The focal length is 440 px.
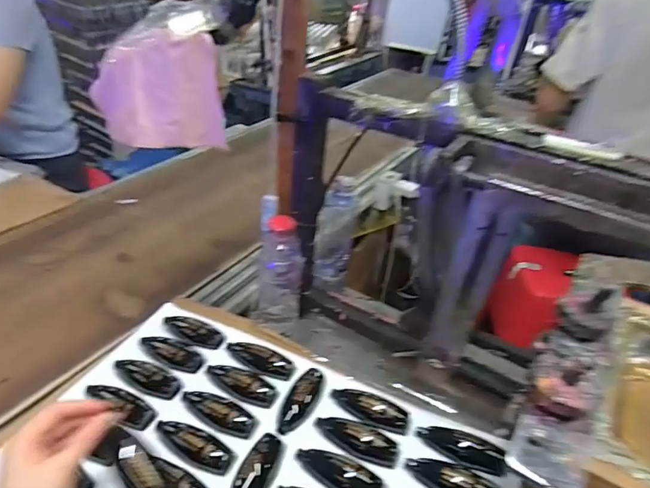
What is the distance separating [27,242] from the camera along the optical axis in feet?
3.03

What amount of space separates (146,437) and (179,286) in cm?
36.3

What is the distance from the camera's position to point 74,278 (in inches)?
32.90

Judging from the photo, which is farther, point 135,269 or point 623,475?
point 135,269

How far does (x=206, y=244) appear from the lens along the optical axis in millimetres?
958

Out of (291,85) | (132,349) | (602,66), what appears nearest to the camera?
(291,85)

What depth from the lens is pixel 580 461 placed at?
209mm

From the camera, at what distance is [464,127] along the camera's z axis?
0.46 m

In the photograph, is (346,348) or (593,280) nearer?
(593,280)

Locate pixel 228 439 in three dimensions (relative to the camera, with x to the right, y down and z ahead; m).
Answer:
(-0.118, 0.238, 0.508)

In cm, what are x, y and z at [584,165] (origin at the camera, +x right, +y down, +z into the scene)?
(23.1, -6.8, 42.1)

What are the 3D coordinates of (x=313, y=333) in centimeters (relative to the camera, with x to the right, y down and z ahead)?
(-2.1, 15.2, 73.0)

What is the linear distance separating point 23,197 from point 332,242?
0.84 metres

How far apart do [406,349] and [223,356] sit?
10.21 inches

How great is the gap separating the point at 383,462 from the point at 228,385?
22.5cm

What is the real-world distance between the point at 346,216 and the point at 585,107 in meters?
0.85

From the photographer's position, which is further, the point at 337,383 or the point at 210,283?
the point at 210,283

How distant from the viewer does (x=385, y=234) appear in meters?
1.65

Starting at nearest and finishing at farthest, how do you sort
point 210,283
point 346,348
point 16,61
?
point 346,348
point 210,283
point 16,61

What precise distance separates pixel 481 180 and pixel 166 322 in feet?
1.63

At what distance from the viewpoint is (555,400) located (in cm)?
22.1

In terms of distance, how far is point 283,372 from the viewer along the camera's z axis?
59.5 cm

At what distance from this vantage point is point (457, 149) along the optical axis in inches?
16.79
